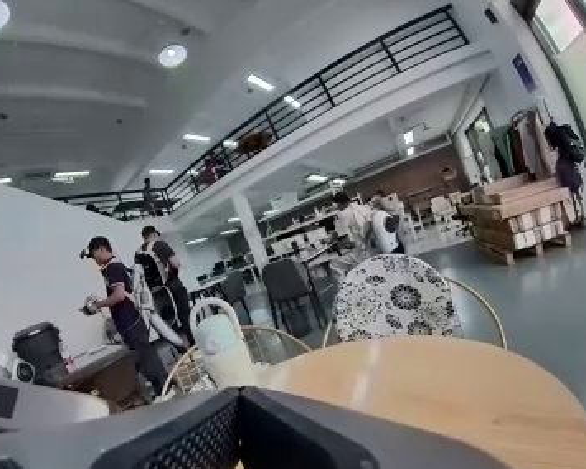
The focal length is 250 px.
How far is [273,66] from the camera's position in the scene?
14.813 feet

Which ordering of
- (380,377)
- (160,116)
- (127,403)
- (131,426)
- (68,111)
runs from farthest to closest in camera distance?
(160,116) > (68,111) > (127,403) > (380,377) > (131,426)

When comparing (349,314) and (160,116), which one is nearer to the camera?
(349,314)

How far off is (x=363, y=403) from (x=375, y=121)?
177.20 inches

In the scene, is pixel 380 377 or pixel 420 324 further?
pixel 420 324

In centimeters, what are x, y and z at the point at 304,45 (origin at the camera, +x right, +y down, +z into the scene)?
(33.6, -346.5, 416.9)

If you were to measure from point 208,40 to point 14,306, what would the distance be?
5181 mm

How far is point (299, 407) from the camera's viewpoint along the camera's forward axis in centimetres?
8.1

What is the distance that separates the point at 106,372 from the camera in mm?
1015

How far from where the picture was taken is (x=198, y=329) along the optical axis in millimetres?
376

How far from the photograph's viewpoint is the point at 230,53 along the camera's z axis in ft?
13.622

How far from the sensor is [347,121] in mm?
4088

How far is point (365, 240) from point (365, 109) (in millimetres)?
2496

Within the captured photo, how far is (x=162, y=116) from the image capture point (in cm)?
482.1

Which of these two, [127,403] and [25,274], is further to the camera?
[25,274]

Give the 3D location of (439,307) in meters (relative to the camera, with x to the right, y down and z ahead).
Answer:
(0.479, 0.220, 0.750)

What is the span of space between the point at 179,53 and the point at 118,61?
1091 millimetres

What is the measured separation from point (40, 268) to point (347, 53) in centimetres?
593.2

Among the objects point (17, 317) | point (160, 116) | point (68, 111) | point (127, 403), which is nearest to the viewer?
point (127, 403)

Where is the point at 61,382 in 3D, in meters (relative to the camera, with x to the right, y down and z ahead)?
(-1.351, 0.861, 0.920)

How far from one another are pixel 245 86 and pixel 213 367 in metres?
5.546

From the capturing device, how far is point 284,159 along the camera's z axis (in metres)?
4.674

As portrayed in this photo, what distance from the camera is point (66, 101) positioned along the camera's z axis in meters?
3.279
